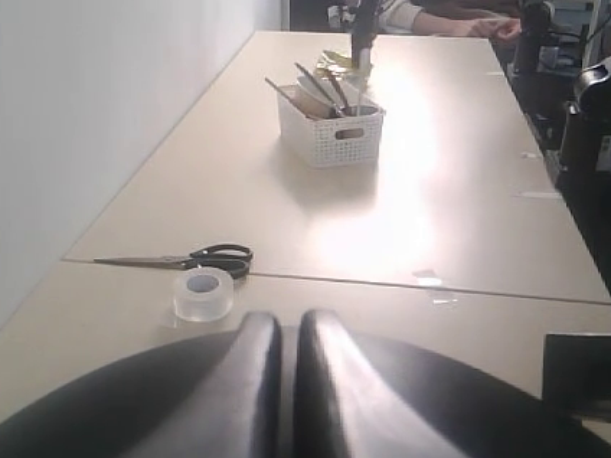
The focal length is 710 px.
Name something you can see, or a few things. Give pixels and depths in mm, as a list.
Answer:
- white basket (332, 131): 1028 mm
- long beige table (474, 216): 918 mm
- tape roll (203, 295): 748 mm

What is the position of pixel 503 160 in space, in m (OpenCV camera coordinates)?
(0.295, -0.102, 1.059)

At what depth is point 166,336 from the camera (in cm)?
72.9

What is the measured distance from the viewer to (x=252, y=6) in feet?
5.38

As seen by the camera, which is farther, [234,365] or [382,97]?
[382,97]

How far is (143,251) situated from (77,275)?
8.3 centimetres

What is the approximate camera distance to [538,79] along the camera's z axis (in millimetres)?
1305

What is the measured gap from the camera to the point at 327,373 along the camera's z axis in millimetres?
93

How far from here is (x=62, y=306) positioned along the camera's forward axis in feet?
2.56

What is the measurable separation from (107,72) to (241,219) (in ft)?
0.84

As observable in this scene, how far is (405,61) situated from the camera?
1.49 meters

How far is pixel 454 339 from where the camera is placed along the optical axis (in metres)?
0.71

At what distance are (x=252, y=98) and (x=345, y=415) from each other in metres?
1.27

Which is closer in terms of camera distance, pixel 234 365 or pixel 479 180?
pixel 234 365

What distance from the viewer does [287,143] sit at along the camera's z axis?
1129 mm

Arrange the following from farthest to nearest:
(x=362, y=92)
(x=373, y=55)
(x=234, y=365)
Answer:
(x=373, y=55)
(x=362, y=92)
(x=234, y=365)

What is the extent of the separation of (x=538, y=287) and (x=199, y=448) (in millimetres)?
759

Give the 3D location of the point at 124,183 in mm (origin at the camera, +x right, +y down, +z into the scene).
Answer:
(-259, -65, 1011)
